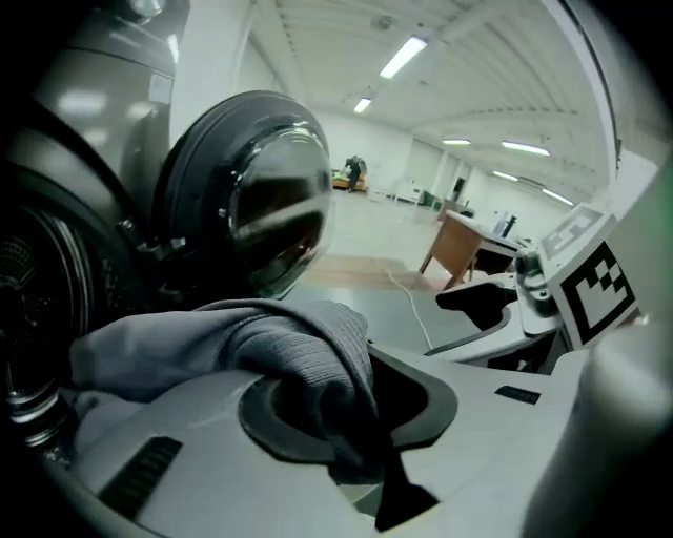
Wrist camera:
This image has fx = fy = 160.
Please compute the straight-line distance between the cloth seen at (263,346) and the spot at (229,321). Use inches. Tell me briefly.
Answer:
Best guess: 1.5 inches.
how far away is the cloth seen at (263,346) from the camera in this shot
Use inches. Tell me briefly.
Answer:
Close to 3.1 inches.
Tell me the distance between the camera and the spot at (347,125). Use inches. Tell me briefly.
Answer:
About 160.0 inches.
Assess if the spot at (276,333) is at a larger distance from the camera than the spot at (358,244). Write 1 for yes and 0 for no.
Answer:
0
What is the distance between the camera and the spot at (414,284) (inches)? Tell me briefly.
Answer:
43.9 inches from the camera.
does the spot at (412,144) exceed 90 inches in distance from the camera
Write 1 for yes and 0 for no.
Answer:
1
